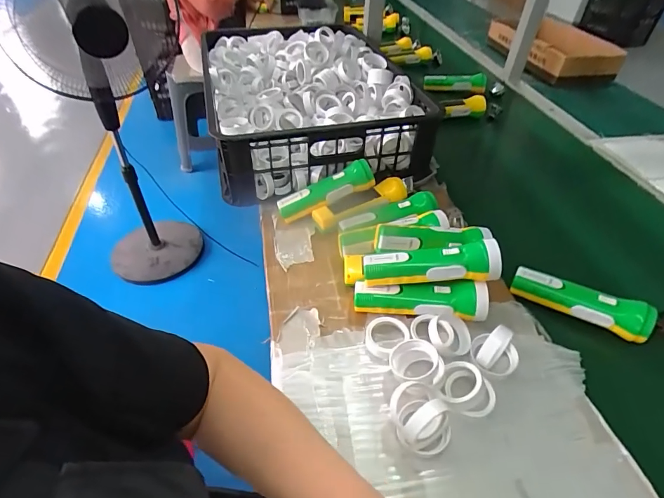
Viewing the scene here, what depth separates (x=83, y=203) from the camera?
2380 mm

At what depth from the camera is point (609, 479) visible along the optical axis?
0.380m

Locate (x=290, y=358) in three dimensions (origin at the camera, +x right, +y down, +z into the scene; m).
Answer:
(-0.050, 0.130, 0.468)

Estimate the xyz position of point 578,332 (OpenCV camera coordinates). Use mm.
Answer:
(333, 112, 529)

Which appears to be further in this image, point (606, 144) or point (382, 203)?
point (606, 144)

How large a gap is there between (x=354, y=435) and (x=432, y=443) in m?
0.078

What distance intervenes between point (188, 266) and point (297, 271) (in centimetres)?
116.2

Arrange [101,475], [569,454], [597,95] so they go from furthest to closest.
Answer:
[597,95] → [569,454] → [101,475]

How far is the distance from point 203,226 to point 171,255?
0.676ft

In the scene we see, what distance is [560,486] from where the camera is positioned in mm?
375

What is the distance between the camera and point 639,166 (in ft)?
2.655

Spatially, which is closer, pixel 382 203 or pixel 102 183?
pixel 382 203

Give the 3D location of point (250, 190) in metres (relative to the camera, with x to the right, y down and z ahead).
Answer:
(-0.135, -0.097, 0.648)

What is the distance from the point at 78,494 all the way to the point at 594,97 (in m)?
1.437

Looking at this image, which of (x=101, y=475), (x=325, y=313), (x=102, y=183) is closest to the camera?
(x=101, y=475)

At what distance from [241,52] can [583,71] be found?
3.093 feet

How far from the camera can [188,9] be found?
1567 mm

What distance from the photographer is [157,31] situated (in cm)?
207.5

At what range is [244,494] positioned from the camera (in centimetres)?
49.3

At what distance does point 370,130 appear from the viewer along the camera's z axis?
63.0 cm

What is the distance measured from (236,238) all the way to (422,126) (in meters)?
1.010

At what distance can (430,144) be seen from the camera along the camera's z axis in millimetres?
696

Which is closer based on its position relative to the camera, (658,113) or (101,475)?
(101,475)
